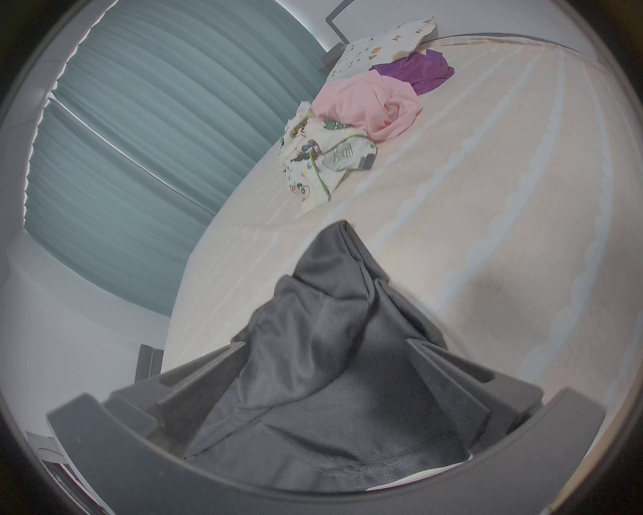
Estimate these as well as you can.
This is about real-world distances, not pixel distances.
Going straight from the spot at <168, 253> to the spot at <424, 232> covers 2.05 m.
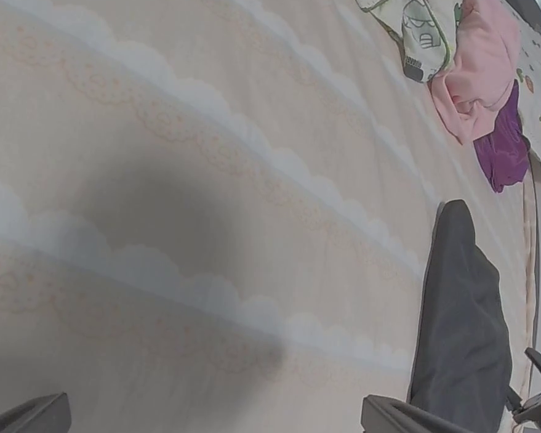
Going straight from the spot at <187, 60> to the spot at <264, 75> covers 0.05 m.
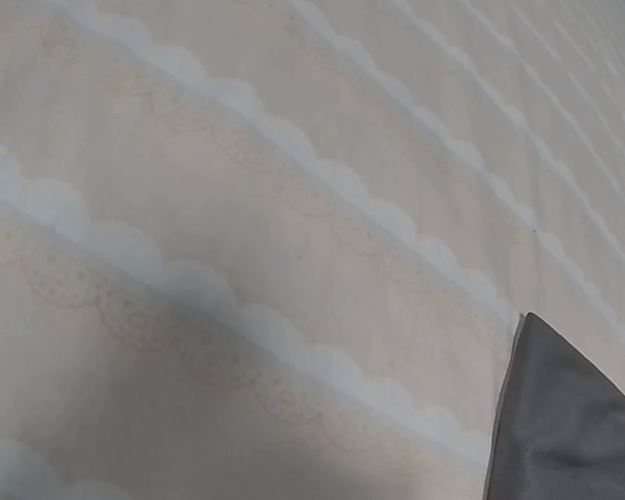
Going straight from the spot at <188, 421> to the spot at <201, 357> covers 0.02 m.
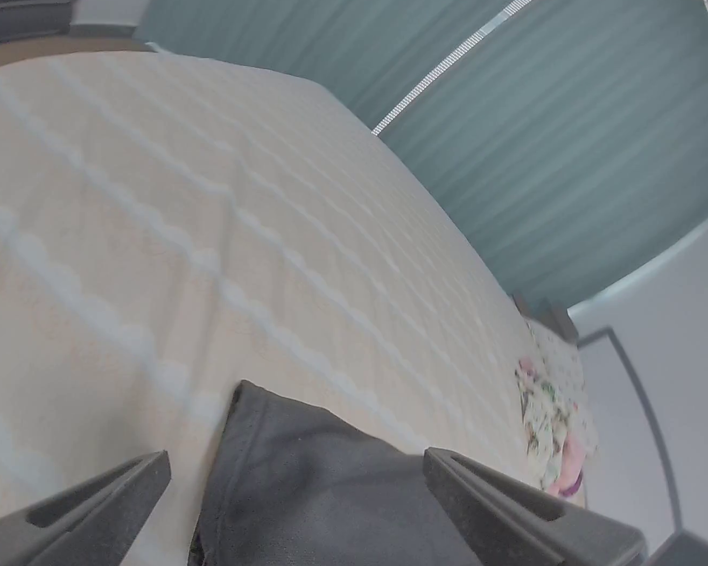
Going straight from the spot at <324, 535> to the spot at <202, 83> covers 0.53 m.
